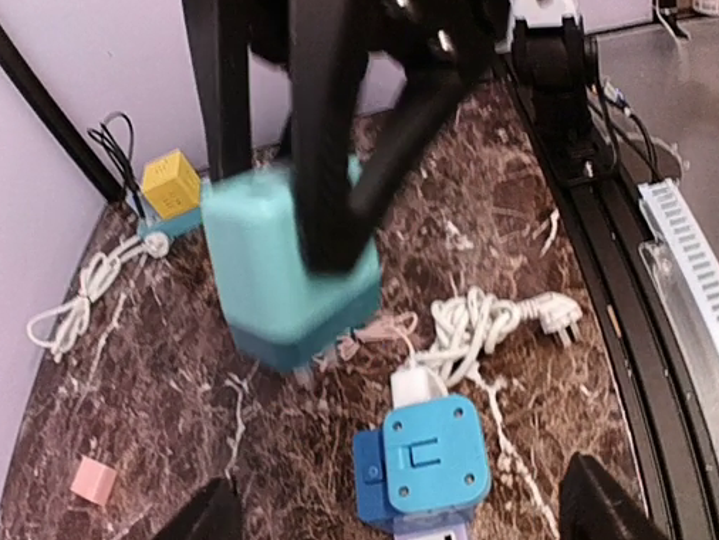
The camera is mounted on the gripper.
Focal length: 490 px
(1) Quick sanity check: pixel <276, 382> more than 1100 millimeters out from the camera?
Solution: No.
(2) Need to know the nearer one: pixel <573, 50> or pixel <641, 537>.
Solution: pixel <641, 537>
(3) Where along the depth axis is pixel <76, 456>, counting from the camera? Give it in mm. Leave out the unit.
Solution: 474
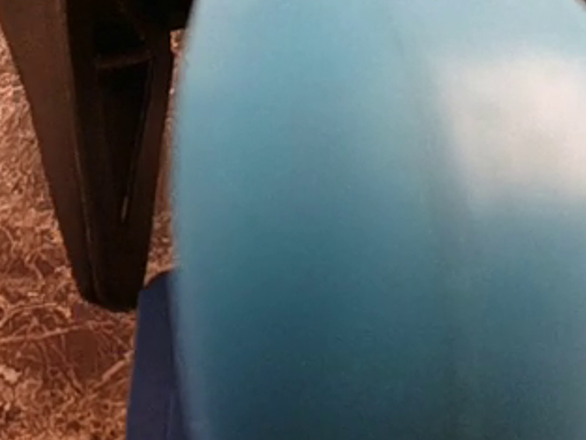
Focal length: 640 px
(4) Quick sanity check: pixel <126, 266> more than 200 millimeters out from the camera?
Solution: No.
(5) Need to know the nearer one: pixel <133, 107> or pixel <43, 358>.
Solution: pixel <133, 107>
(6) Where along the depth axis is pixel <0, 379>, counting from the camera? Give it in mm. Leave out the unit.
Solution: 197
